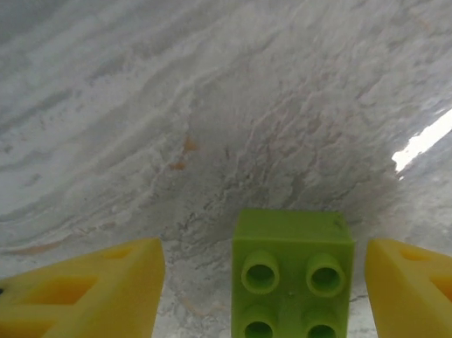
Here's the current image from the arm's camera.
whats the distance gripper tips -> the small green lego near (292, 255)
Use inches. I estimate 0.4 inches.
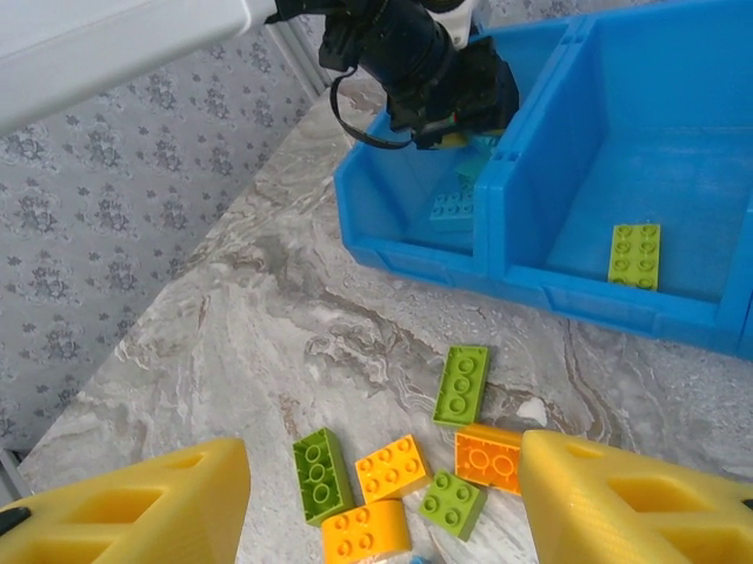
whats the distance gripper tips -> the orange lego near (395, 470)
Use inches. I estimate 9.7 inches.
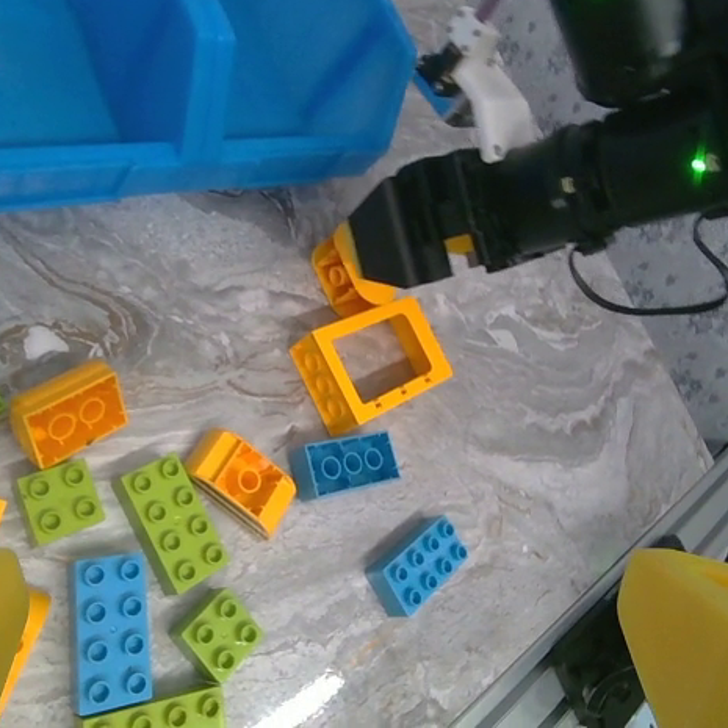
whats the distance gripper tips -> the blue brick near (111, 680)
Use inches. I estimate 8.8 inches.
